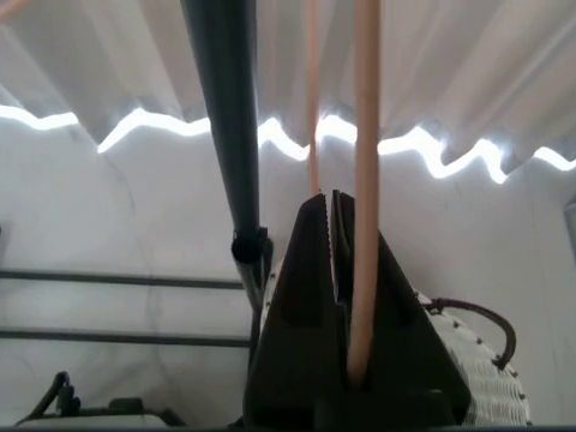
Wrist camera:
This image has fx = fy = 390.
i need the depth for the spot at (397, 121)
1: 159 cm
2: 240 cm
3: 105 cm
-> 3
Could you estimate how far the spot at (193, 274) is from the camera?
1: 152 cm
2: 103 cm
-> 2
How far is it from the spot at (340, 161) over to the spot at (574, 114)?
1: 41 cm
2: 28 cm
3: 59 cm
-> 3
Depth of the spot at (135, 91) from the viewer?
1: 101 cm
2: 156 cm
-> 1
